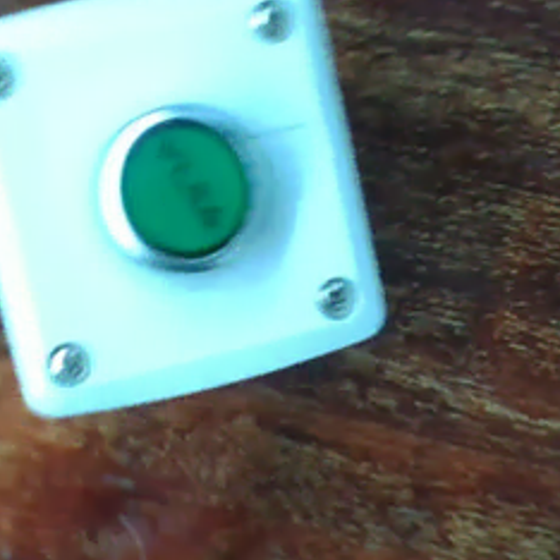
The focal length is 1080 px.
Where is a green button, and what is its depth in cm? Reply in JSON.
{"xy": [185, 187], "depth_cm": 18.4}
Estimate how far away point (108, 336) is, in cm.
19.4
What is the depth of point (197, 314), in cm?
19.7
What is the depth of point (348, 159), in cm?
20.3
